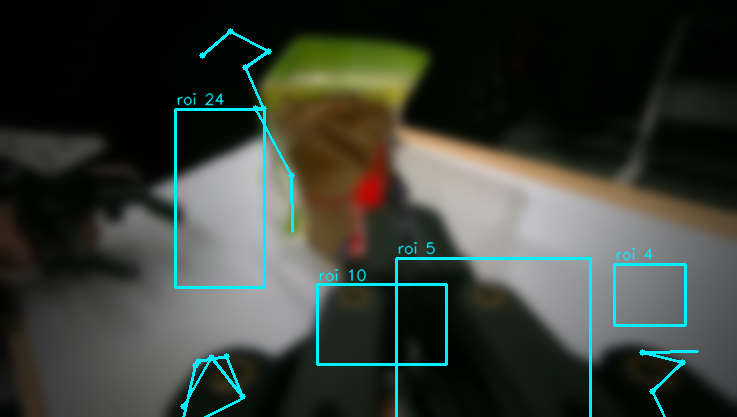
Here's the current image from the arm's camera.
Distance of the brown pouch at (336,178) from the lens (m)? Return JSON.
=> {"estimate_m": 0.287}
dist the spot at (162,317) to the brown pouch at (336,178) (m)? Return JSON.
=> {"estimate_m": 0.226}
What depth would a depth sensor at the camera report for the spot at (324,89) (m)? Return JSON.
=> {"estimate_m": 0.335}
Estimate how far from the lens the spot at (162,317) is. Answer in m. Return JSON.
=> {"estimate_m": 0.360}
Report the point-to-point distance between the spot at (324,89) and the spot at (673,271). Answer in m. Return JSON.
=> {"estimate_m": 0.344}
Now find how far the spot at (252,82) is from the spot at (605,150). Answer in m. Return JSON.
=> {"estimate_m": 1.562}
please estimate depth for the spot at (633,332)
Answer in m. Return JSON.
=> {"estimate_m": 0.284}
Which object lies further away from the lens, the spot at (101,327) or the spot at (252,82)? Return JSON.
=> {"estimate": "spot at (252,82)"}
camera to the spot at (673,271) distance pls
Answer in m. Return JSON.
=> {"estimate_m": 0.324}
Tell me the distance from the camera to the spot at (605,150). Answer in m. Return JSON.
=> {"estimate_m": 1.722}
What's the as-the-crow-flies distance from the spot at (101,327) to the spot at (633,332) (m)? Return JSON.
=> {"estimate_m": 0.462}
